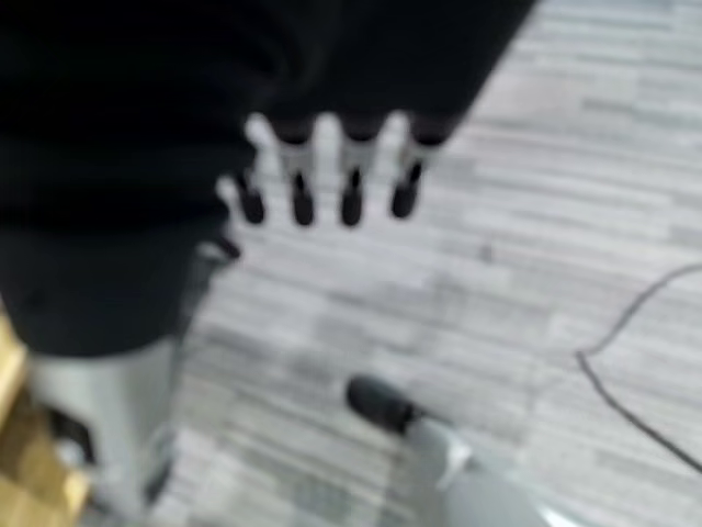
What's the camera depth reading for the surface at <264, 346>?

0.628m.

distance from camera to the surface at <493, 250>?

0.610m.

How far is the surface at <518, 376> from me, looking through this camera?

0.545m.

